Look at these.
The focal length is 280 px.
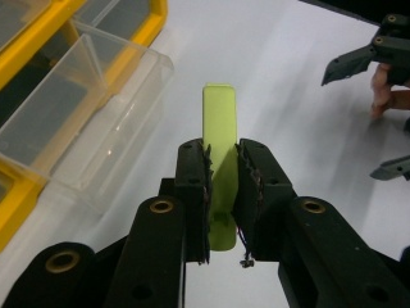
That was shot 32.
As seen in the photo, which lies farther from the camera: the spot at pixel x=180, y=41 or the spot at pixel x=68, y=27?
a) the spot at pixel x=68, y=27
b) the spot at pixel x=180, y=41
b
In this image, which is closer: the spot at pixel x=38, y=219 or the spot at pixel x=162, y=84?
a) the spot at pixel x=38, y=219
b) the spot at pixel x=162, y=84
b
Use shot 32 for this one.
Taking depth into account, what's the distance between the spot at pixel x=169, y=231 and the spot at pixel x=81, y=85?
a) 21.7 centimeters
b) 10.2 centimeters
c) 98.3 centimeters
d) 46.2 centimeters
a
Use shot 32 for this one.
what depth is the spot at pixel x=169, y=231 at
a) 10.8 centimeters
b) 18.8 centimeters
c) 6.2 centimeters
c
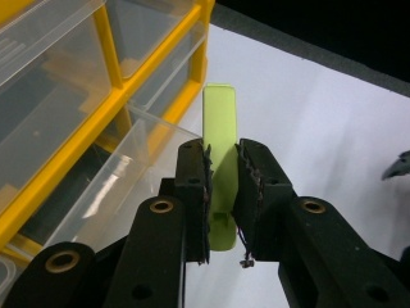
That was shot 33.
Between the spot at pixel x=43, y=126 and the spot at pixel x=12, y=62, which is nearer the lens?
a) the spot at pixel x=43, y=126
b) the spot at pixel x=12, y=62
b
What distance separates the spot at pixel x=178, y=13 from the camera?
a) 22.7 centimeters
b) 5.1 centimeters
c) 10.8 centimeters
a
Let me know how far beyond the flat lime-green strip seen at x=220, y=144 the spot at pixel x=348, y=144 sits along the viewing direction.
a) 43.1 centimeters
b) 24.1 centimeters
b
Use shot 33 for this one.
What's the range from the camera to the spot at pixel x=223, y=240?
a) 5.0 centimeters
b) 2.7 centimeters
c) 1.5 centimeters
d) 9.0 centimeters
d
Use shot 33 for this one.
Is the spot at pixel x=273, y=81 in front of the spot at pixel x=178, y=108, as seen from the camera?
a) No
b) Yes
a
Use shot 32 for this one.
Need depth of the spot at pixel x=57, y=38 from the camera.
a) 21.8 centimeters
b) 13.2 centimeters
a
